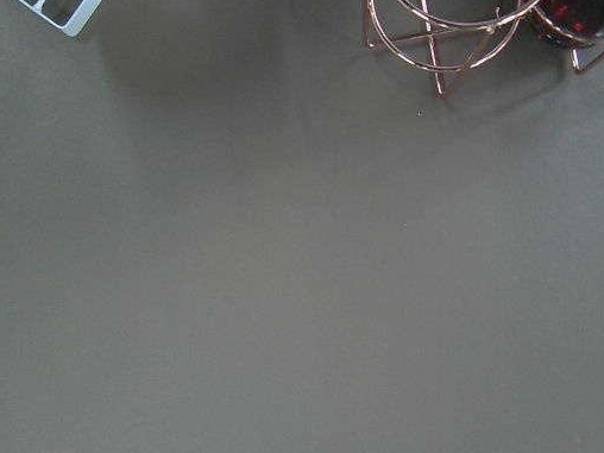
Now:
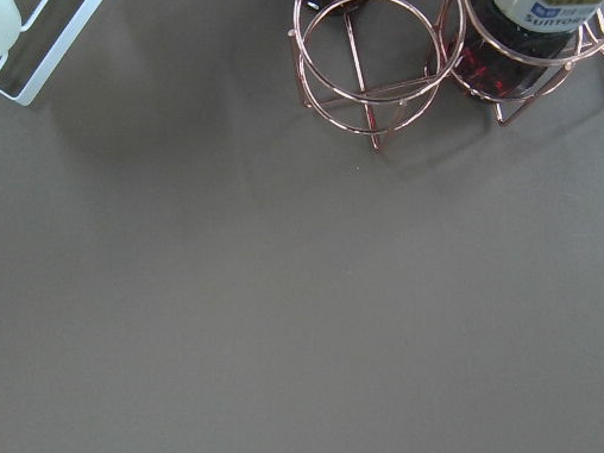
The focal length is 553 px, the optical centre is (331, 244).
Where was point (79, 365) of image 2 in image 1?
[120, 310]
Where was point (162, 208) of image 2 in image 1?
[211, 150]
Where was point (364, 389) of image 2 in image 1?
[416, 348]
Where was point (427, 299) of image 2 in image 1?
[488, 256]
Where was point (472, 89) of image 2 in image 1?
[554, 27]
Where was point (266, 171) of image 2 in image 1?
[322, 115]
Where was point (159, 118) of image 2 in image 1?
[211, 54]
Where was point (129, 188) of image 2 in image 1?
[177, 127]
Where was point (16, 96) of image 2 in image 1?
[62, 25]
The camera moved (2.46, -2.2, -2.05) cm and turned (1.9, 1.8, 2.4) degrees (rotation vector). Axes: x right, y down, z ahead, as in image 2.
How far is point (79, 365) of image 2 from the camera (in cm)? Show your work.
Match in image 1: (120, 310)
Lens distortion: small
Corrected for the turn = (120, 310) rotated by (-1.9, -1.8, -2.4) degrees = (102, 339)
Disparity in y = 339 - 365 = -26 px
Pixels from centre = 339 - 244 = 95 px
Depth = (focal length * move down - pixels from centre * move ahead) / disparity = (553 * (-2.2) - 95 * (-2.05)) / (-26) = (-1216.6 - (-194.75)) / (-26) = -1021.85 / (-26) = 39.3 cm
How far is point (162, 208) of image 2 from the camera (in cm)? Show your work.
Match in image 1: (211, 150)
Lens distortion: small
Corrected for the turn = (211, 150) rotated by (-1.9, -1.8, -2.4) degrees = (190, 174)
Disparity in y = 174 - 208 = -34 px
Pixels from centre = 174 - 244 = -70 px
Depth = (focal length * move down - pixels from centre * move ahead) / disparity = (553 * (-2.2) - (-70) * (-2.05)) / (-34) = (-1216.6 - 143.5) / (-34) = -1360.1 / (-34) = 40.0 cm
